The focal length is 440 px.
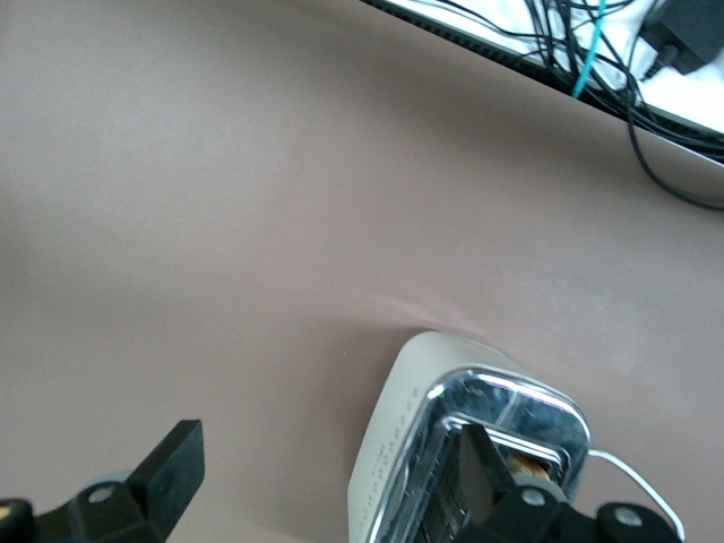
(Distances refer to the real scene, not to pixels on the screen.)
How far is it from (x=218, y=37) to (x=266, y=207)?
199mm

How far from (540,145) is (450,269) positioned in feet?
0.609

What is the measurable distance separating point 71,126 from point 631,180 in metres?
0.665

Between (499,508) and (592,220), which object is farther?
(592,220)

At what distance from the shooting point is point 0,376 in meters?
0.499

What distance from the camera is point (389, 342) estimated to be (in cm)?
52.8

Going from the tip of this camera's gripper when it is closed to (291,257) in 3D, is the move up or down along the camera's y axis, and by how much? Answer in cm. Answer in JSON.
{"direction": "up", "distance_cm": 7.8}

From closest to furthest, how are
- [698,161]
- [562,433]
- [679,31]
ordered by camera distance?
[562,433] → [679,31] → [698,161]

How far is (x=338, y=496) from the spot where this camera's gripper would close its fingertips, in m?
0.429

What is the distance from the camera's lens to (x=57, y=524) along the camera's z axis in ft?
0.330

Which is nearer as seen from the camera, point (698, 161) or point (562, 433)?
point (562, 433)

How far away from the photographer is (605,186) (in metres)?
0.535

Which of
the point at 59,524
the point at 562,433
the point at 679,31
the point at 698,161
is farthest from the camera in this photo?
the point at 698,161

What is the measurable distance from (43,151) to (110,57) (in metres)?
0.130

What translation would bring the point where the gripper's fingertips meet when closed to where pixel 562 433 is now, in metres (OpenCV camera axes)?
(0.174, 0.073, 0.195)

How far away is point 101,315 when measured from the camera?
1.650ft

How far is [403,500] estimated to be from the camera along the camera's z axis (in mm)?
356

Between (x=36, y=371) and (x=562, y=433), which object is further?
(x=36, y=371)

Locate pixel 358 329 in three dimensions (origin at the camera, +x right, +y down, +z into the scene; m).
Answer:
(-0.008, 0.067, 0.524)

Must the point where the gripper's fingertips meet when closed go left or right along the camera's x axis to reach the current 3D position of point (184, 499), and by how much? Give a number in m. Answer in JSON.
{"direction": "left", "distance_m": 0.045}

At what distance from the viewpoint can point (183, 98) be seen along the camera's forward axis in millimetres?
495

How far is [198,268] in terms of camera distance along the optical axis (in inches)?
19.97

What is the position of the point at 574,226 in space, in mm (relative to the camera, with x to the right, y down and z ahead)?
(257, -57, 535)

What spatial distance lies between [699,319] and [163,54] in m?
0.727

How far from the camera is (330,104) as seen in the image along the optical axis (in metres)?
0.507

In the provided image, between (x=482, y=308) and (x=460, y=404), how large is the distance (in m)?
0.204

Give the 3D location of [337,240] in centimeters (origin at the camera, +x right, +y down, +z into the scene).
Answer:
(-3.2, -3.9, 51.6)
